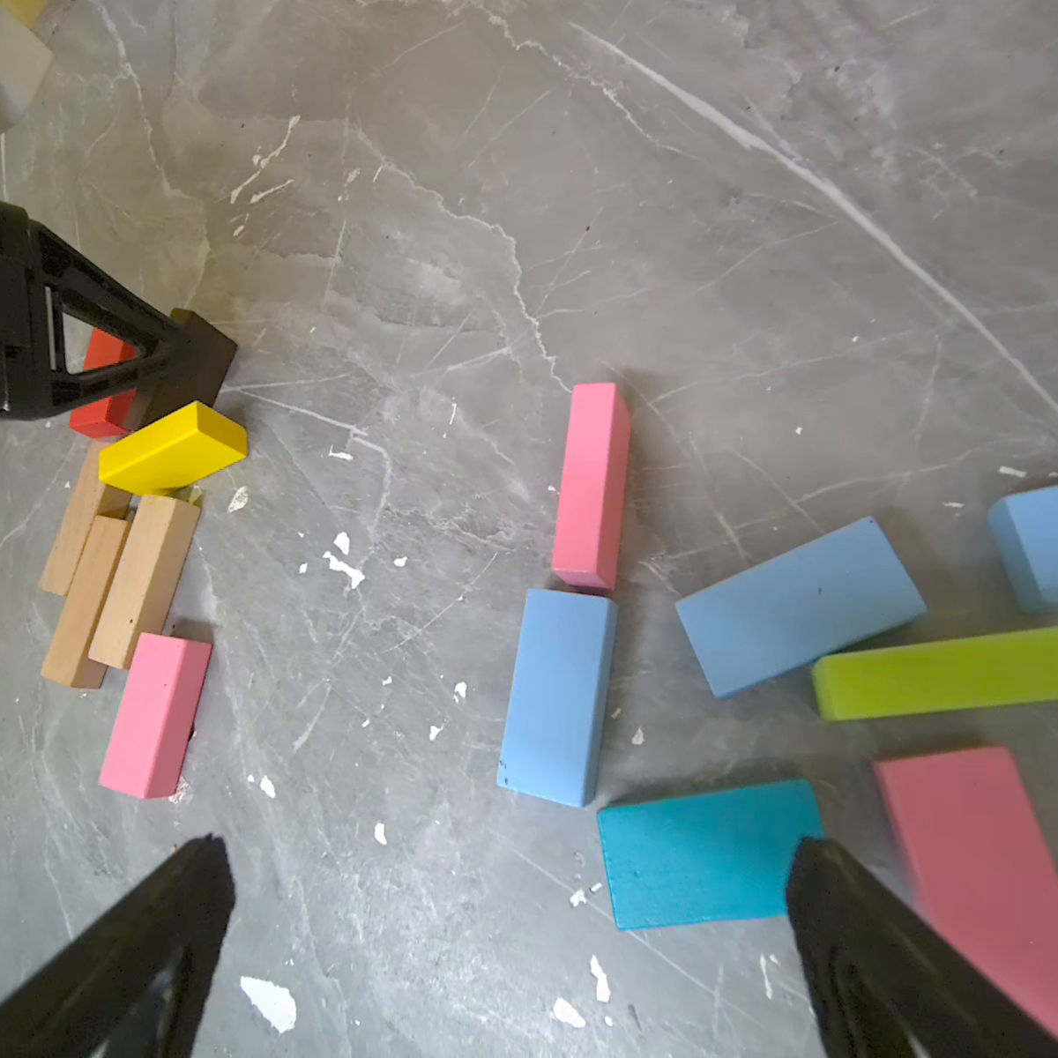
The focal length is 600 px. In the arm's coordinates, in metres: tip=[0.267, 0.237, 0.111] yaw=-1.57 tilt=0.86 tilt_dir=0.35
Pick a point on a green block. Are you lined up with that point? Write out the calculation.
Green block: at (970, 667)
Where the gripper would land if lowered straight down: (611, 819)
Offset right in the image: about 0.090 m
Offset up in the image: about 0.035 m
Image right, in the arm's axes = (cos(yaw), sin(yaw)) = (cos(-1.57), sin(-1.57)) = (0.001, -1.000)
Image up, in the arm's axes = (-sin(yaw), cos(yaw)) = (1.000, 0.001)
Move = offset right * image right + offset up * image up = 0.090 * (0.001, -1.000) + 0.035 * (1.000, 0.001) = (0.035, -0.090) m
Target = tip + move = (0.267, 0.237) + (0.035, -0.090) = (0.302, 0.147) m
Distance to move = sqrt(0.035^2 + (-0.090)^2) = 0.097 m
Lined up (within 0.02 m)? 0.097 >= 0.02, so no
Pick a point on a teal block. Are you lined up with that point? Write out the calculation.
Teal block: at (705, 853)
Where the gripper would land if lowered straight down: (611, 819)
Offset right in the image: about 0.025 m
Offset up in the image: about -0.007 m
Image right, in the arm's axes = (cos(yaw), sin(yaw)) = (cos(-1.57), sin(-1.57)) = (0.001, -1.000)
Image up, in the arm's axes = (-sin(yaw), cos(yaw)) = (1.000, 0.001)
Move = offset right * image right + offset up * image up = 0.025 * (0.001, -1.000) + (-0.007) * (1.000, 0.001) = (-0.007, -0.025) m
Target = tip + move = (0.267, 0.237) + (-0.007, -0.025) = (0.260, 0.212) m
Distance to move = sqrt((-0.007)^2 + (-0.025)^2) = 0.026 m
Lined up (within 0.02 m)? 0.026 >= 0.02, so no
